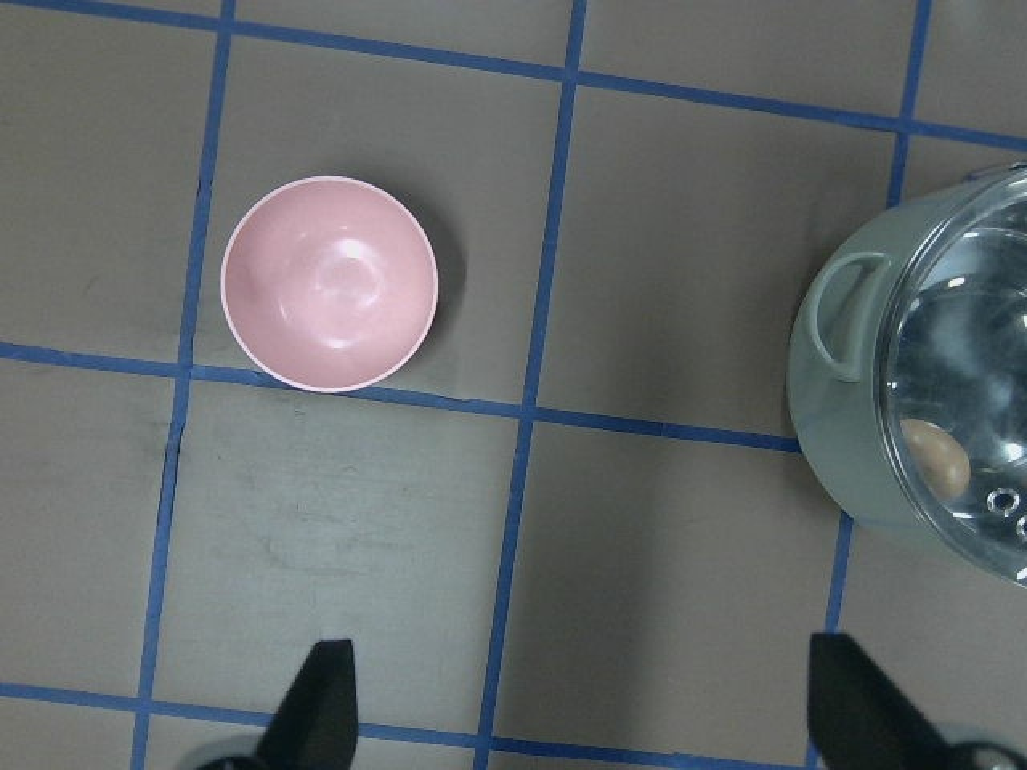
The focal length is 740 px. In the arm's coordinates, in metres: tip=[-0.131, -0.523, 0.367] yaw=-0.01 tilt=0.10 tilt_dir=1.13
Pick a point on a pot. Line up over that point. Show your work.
Pot: at (921, 429)
Spot straight below the gripper: (514, 459)
Offset right in the image ≈ 0.273 m
Offset up in the image ≈ 0.022 m
Image right, in the arm's axes = (cos(yaw), sin(yaw)) = (cos(-0.01), sin(-0.01)) = (1.000, -0.010)
Image up, in the arm's axes = (-sin(yaw), cos(yaw)) = (0.010, 1.000)
Move = offset right × image right + offset up × image up = 0.273 × (1.000, -0.010) + 0.022 × (0.010, 1.000) = (0.273, 0.019) m
Goal = tip + move = (-0.131, -0.523) + (0.273, 0.019) = (0.142, -0.504) m
Distance to move = √(0.273² + 0.019²) = 0.274 m
Lined up to begin with (within 0.02 m)? 0.274 ≥ 0.02, so no
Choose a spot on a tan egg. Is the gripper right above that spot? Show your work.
Tan egg: at (939, 456)
Spot straight below the gripper: (514, 459)
Offset right in the image ≈ 0.283 m
Offset up in the image ≈ 0.003 m
Image right, in the arm's axes = (cos(yaw), sin(yaw)) = (cos(-0.01), sin(-0.01)) = (1.000, -0.010)
Image up, in the arm's axes = (-sin(yaw), cos(yaw)) = (0.010, 1.000)
Move = offset right × image right + offset up × image up = 0.283 × (1.000, -0.010) + 0.003 × (0.010, 1.000) = (0.283, 0.000) m
Goal = tip + move = (-0.131, -0.523) + (0.283, 0.000) = (0.152, -0.523) m
Distance to move = √(0.283² + 0.000²) = 0.283 m
Lined up (within 0.02 m)? 0.283 ≥ 0.02, so no
